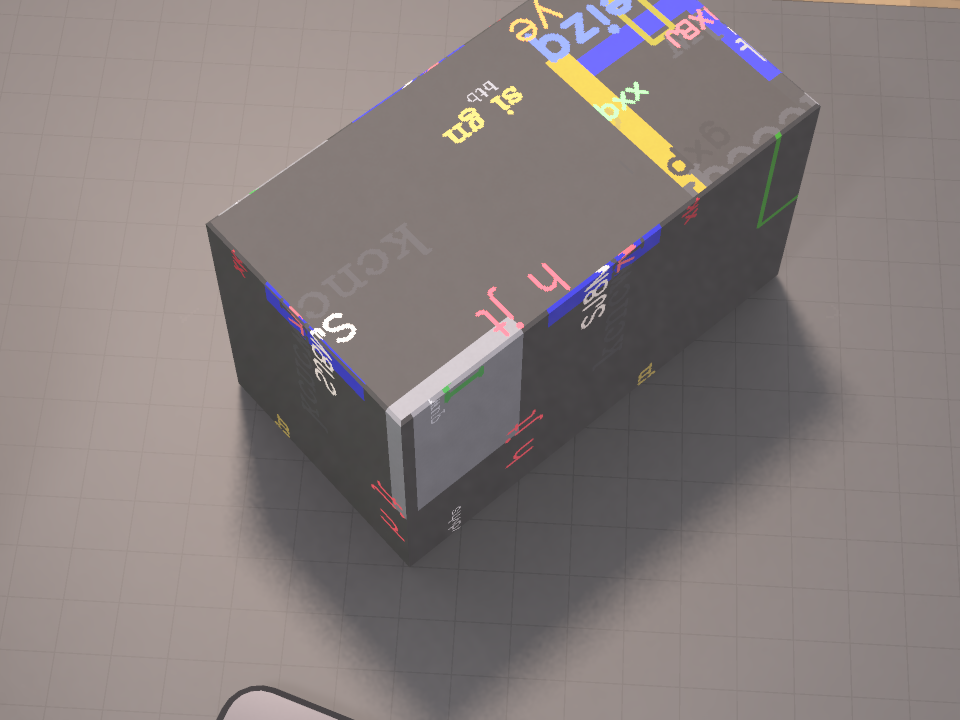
Operator: Say the depth of the box at (509, 249). Roughly is fine.
Robot: That's 44 cm.
Operator: Guess how far the spot at (863, 360) is from the lens. Roughly is fine.
Robot: It's roughly 52 cm from the lens.
Operator: Estimate the distance that separates the box at (509, 249) and the spot at (773, 417). Roughly is fine.
Robot: Straight line: 10 cm.
Operator: If I'm looking through this camera, how far away is the spot at (532, 521)? Roughly is fine.
Robot: Roughly 49 cm.
Operator: How far off is the spot at (537, 653) from the spot at (379, 84)? Roughly is fine.
Robot: Roughly 17 cm in a straight line.
